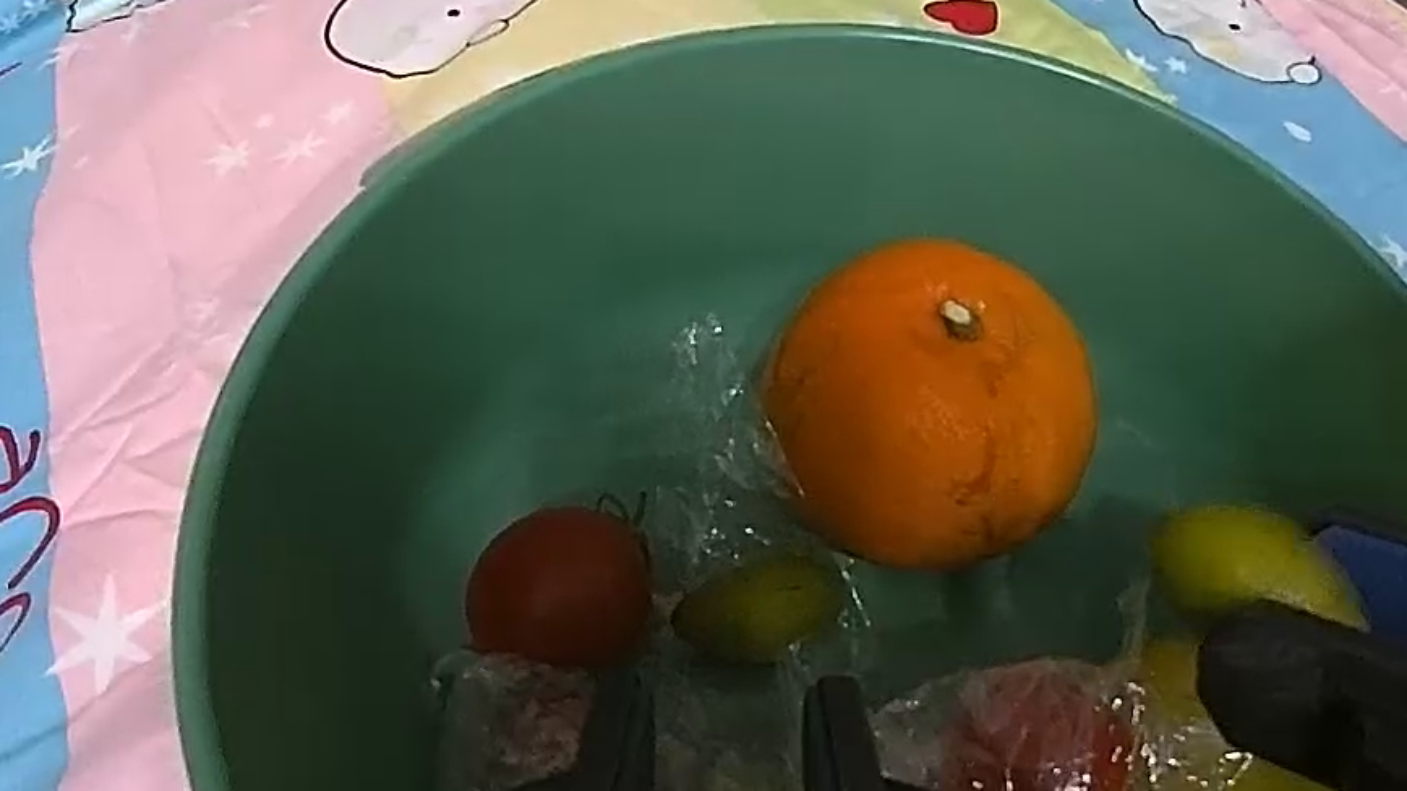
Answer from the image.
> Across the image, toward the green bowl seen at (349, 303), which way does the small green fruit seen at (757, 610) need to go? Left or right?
left
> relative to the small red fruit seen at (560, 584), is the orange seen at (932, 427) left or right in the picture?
right
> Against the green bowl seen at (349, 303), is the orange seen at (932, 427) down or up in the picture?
down
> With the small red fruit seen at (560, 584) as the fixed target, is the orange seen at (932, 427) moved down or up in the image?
down
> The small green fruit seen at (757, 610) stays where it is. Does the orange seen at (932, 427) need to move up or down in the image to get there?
down
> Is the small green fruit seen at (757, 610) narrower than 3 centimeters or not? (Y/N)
Y
